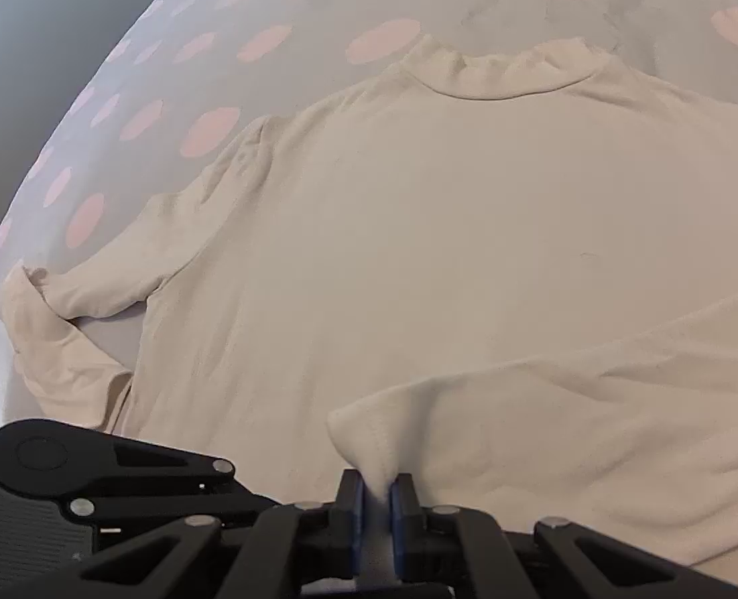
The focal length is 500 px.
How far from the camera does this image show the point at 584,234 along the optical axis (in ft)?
0.851

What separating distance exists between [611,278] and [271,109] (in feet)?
1.116

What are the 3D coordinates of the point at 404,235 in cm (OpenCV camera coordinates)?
(2.1, -3.9, 30.3)

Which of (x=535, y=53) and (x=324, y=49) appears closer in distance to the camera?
(x=535, y=53)

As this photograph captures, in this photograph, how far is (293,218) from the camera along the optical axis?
1.150ft

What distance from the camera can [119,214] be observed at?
48.2cm

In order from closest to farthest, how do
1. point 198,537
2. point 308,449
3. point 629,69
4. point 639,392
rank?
point 198,537, point 639,392, point 308,449, point 629,69

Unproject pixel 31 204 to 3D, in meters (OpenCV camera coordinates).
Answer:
(-0.540, -0.171, 0.671)

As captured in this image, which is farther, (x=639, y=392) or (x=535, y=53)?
(x=535, y=53)

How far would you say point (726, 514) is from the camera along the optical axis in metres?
0.164

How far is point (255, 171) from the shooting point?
39.3 centimetres

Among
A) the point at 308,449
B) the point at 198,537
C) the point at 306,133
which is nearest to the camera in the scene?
the point at 198,537

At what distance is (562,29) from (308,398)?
0.351 metres

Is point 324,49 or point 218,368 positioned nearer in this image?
point 218,368

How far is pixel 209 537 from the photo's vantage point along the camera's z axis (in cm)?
7.8

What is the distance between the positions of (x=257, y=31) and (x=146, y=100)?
7.20 inches

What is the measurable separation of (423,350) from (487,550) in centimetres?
18.9

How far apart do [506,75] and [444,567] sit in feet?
1.146

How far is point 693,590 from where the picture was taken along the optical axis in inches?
2.03

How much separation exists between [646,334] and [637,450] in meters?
0.056

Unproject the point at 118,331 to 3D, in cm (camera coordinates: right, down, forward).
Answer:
(-21.1, 2.2, 38.9)

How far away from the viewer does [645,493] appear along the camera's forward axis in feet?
0.586

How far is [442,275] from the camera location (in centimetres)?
28.0
